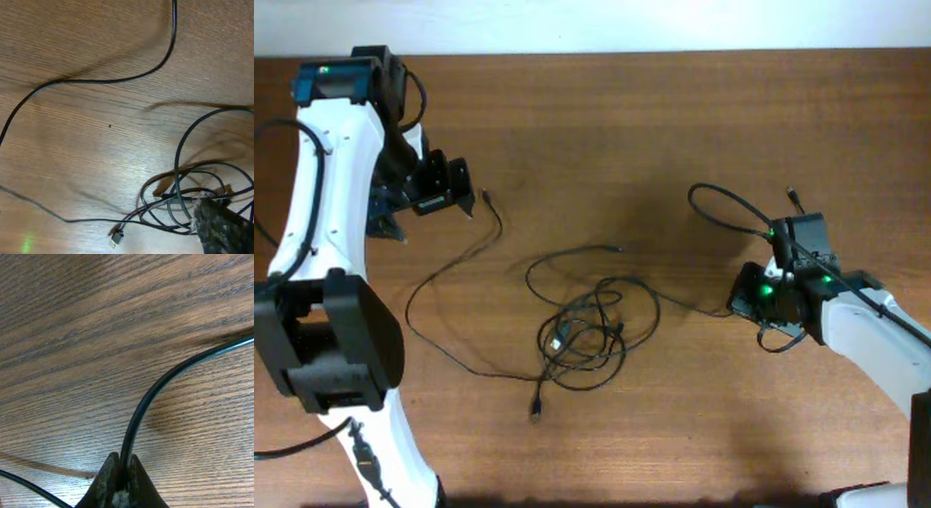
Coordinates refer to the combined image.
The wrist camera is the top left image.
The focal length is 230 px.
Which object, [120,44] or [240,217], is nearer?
[240,217]

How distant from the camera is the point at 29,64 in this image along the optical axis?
0.631 feet

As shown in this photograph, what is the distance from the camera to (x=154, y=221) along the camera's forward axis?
0.353 metres

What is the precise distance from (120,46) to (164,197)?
215 millimetres

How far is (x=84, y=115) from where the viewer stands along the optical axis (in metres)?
0.231

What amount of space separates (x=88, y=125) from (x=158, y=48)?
100 millimetres

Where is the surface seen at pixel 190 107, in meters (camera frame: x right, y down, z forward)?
(0.066, -0.021, 0.251)

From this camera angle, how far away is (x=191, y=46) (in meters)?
0.215

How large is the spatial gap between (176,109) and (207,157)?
0.087 metres

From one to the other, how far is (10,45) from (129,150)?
0.163 m

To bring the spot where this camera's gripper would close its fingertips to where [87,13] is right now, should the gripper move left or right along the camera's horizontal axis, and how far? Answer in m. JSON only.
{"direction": "left", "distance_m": 0.019}

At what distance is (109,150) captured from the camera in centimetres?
26.2

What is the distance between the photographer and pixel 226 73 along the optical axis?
237mm

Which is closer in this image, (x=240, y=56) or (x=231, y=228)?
(x=231, y=228)

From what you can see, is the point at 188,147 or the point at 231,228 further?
the point at 188,147

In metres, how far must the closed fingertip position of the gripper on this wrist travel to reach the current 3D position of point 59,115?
0.149

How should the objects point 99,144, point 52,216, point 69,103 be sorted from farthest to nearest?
point 52,216 → point 99,144 → point 69,103

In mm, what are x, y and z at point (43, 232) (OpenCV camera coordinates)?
(-122, 154, 321)

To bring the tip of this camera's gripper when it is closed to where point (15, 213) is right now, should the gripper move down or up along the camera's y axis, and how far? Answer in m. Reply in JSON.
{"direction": "down", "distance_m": 0.082}

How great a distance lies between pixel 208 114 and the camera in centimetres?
25.9

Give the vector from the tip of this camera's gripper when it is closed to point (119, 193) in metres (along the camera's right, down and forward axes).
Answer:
(0.002, 0.054, 0.210)

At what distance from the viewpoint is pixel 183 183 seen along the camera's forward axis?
31.6 centimetres

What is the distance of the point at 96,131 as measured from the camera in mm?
244

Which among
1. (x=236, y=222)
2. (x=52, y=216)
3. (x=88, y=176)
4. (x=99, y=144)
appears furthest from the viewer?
(x=52, y=216)

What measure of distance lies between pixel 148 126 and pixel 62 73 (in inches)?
4.20

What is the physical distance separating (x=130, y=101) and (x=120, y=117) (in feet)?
0.066

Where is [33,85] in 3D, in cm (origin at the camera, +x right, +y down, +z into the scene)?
(-8.7, -3.8, 20.3)
